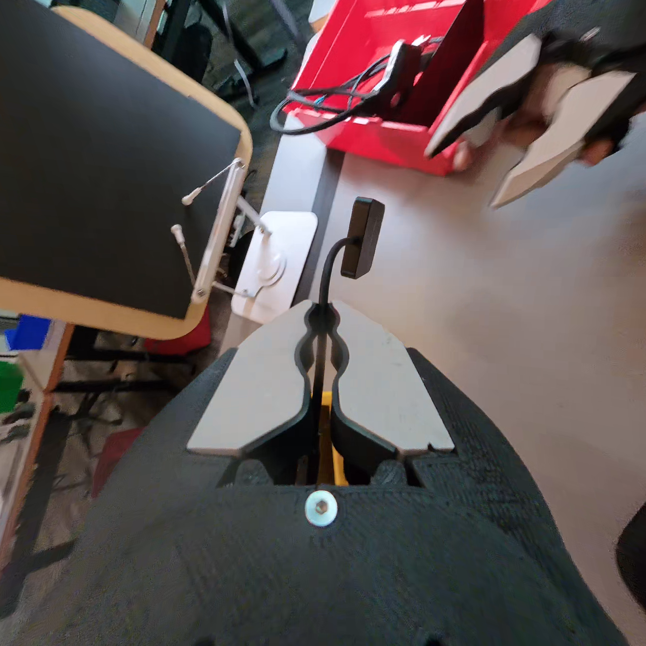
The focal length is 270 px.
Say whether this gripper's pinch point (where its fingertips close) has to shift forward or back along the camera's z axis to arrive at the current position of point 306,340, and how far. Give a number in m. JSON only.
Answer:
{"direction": "back", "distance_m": 0.045}

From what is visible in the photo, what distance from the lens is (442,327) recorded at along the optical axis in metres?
0.349

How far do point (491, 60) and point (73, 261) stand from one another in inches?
17.96

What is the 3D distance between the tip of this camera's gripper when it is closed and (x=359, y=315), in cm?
3.5

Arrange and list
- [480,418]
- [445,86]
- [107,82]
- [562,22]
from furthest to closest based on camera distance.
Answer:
[445,86], [107,82], [562,22], [480,418]

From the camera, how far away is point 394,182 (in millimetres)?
426

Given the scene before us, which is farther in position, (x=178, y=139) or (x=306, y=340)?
(x=178, y=139)

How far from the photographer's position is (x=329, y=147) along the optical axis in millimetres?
513

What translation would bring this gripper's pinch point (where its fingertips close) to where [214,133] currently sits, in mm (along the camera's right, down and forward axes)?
(-149, -253, 230)

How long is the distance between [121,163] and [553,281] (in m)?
0.518

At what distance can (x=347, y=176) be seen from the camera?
48.2 centimetres

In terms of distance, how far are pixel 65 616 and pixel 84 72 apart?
476 millimetres

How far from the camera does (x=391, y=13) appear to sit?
41.7cm

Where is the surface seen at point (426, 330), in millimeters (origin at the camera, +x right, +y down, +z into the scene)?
(137, 10, 359)

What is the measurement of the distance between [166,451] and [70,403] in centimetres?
399.2

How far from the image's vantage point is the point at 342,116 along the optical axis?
31.9cm

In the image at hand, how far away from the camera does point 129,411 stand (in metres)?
2.239

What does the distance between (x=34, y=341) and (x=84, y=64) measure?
151.9cm

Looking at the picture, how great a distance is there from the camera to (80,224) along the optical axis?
0.317 m

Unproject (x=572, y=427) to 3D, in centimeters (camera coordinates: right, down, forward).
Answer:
(24.5, 10.3, 26.6)

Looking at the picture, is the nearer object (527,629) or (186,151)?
(527,629)

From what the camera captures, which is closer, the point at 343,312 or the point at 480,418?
the point at 480,418

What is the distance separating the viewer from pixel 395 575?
4.2 cm

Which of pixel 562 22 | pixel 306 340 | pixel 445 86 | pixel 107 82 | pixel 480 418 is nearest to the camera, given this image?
pixel 480 418

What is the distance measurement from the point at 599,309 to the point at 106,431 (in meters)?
3.192

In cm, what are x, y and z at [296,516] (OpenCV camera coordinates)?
(-0.5, 3.5, 4.9)

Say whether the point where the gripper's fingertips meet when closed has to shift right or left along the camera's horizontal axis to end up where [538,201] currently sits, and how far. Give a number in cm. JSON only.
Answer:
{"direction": "right", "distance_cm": 25.1}
